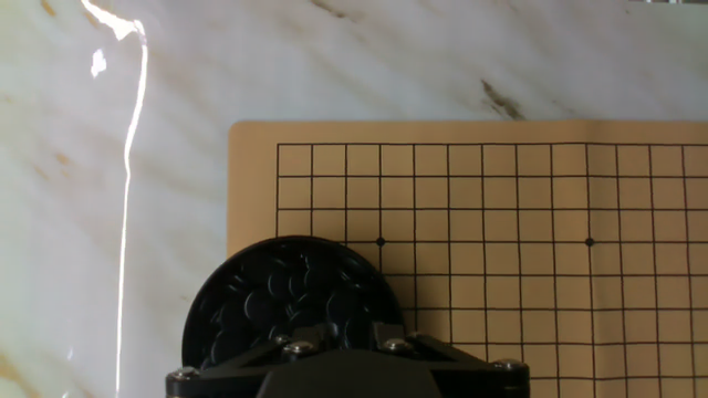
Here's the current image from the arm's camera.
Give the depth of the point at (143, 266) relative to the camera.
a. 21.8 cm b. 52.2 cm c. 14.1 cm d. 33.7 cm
d
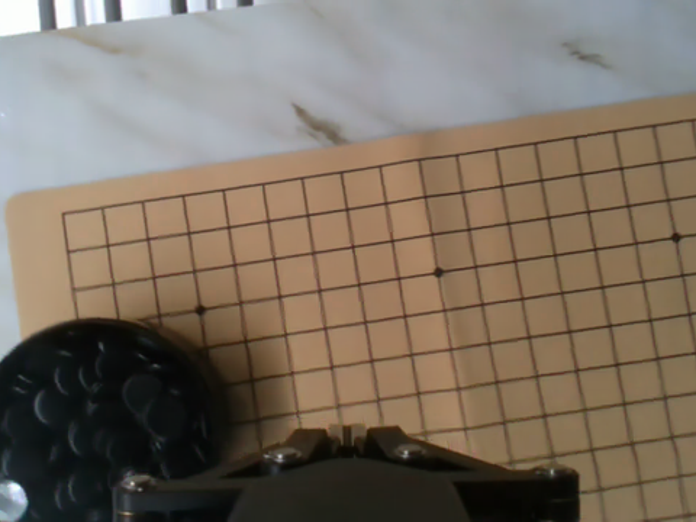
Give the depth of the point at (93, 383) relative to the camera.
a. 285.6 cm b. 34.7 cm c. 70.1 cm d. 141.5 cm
b
